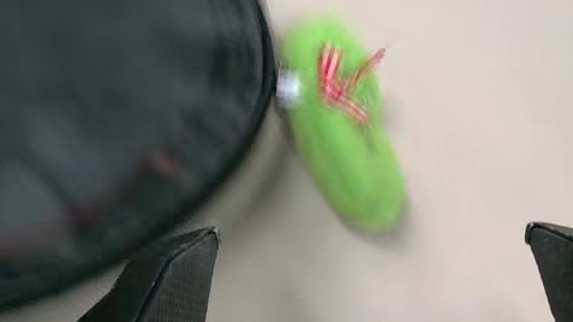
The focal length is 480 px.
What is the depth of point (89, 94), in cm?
15.5
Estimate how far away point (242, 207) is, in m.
0.173
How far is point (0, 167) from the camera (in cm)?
13.5
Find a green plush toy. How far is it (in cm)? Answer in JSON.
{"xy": [332, 93], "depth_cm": 18.9}
